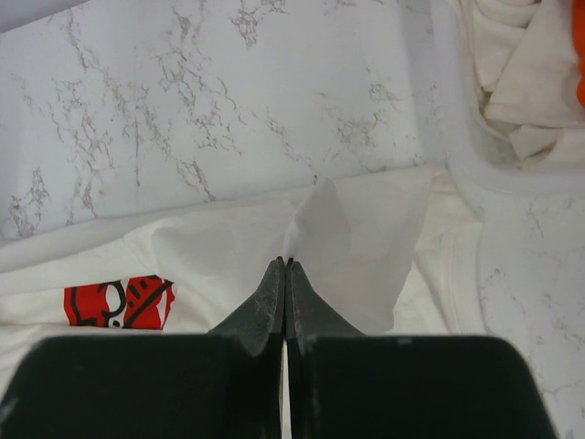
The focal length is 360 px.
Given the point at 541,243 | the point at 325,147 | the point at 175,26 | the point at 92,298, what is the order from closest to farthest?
the point at 541,243, the point at 325,147, the point at 92,298, the point at 175,26

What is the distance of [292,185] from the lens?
0.351 meters

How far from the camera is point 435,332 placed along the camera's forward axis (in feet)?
0.964

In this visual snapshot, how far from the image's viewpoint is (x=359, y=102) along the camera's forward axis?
0.345 metres

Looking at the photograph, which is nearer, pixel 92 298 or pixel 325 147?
pixel 325 147

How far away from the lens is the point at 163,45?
1.394 feet

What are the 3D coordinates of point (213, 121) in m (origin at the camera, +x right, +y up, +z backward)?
(-0.084, 0.108, -0.388)

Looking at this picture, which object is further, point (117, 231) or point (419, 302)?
point (117, 231)

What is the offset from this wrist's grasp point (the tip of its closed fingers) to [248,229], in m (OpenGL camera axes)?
(-0.038, 0.013, -0.187)

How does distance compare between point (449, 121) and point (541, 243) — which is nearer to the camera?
point (449, 121)

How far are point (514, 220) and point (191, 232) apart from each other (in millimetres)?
284

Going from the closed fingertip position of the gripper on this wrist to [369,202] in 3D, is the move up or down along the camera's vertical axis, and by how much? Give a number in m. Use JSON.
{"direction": "up", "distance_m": 0.036}

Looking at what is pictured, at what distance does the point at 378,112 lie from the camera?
1.111 ft

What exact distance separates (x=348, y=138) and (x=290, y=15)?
0.158 metres

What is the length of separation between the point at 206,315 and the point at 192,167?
157mm

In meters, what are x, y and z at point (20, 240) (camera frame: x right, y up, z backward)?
(-0.337, -0.025, -0.441)

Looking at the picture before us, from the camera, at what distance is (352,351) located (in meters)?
0.033

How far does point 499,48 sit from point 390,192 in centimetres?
13.1

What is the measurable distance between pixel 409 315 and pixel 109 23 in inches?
19.57

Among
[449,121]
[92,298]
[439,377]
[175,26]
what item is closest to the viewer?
[439,377]

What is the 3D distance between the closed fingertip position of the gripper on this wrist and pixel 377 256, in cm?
16.9

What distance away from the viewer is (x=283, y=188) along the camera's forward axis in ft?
1.159

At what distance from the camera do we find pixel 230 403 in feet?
0.123

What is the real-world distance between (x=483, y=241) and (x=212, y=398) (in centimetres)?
31.4

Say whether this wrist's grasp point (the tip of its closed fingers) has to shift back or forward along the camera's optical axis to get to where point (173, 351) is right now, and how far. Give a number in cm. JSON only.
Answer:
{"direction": "back", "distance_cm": 11.6}

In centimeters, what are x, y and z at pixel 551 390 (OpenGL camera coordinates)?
(19.8, -12.9, -26.8)

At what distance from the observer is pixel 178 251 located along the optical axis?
33.7 centimetres
